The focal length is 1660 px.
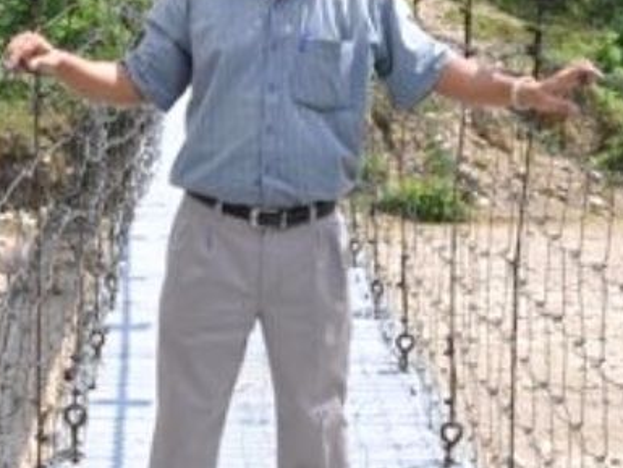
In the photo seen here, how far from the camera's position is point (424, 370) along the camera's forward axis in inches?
139

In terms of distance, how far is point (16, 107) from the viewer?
8842 mm

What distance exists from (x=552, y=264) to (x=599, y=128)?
2441 mm

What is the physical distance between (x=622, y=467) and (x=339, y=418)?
3.09 meters

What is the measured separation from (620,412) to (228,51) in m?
3.98

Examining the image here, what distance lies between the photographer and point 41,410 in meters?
2.54

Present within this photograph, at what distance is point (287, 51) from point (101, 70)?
0.23 metres

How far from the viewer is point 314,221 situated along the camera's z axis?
1.96 meters

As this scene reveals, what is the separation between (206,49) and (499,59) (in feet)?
27.5

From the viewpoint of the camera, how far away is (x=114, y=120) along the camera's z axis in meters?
5.01

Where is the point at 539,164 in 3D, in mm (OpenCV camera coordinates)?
(1335, -408, 9728)

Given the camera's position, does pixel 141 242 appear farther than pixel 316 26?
Yes

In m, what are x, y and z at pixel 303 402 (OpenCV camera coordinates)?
(-0.01, 0.20, 2.01)

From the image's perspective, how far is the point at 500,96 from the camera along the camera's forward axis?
2.00 meters

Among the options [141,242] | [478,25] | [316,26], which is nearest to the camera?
[316,26]

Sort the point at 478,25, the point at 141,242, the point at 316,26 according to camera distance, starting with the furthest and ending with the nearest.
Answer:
1. the point at 478,25
2. the point at 141,242
3. the point at 316,26

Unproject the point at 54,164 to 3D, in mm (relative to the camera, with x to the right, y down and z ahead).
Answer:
(-1217, -329, 7818)

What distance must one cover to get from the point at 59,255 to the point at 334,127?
4.02 meters

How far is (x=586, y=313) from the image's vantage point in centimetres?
705

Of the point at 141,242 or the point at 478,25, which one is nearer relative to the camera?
the point at 141,242

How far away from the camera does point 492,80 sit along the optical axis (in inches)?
78.7

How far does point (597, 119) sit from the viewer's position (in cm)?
1006
